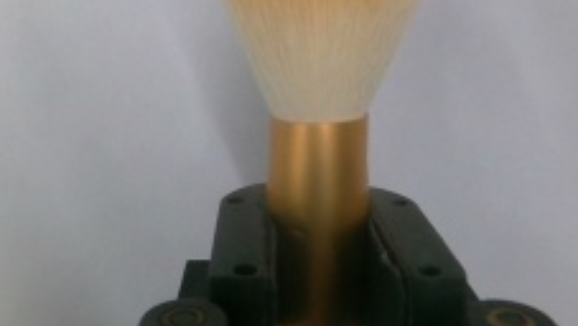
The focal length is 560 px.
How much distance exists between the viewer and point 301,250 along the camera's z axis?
88 millimetres

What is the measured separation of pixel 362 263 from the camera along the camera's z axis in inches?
3.57

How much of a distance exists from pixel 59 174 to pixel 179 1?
4.9 centimetres

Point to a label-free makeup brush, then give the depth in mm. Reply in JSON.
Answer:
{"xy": [319, 110], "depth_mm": 83}

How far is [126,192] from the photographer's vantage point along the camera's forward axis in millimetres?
129

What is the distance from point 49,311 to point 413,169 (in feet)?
0.31

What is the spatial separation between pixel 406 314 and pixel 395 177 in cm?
6.5

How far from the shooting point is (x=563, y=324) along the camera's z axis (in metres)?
0.14

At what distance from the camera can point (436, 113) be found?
0.14m

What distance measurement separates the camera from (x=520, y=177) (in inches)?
5.45

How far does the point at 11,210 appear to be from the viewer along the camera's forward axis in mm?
127

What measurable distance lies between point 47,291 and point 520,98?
0.404ft

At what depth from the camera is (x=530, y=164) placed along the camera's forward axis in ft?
0.45

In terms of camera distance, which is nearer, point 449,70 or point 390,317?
point 390,317

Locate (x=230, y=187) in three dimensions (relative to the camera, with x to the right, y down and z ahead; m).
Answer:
(-0.014, 0.006, 0.131)

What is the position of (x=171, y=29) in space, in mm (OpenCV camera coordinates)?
(-27, -30, 127)

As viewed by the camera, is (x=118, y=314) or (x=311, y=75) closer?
(x=311, y=75)
